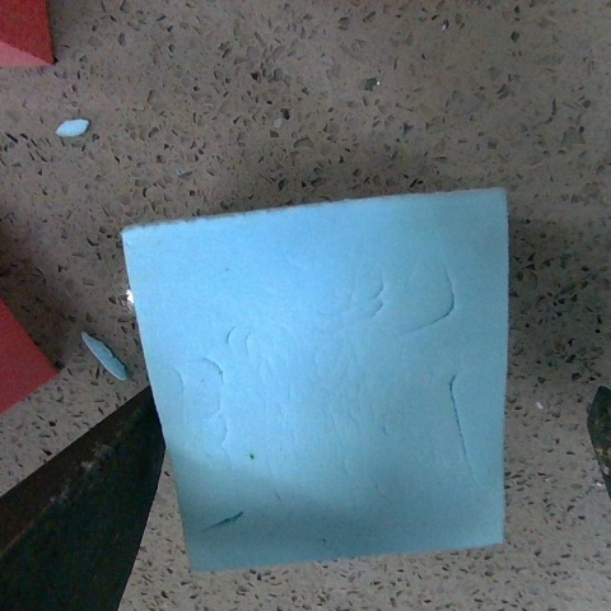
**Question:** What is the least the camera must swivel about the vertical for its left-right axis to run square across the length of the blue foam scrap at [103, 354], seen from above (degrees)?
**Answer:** 39 deg.

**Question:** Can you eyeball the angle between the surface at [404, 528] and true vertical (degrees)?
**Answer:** 89 deg.

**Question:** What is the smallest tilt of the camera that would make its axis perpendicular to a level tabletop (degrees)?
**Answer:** 10 deg.

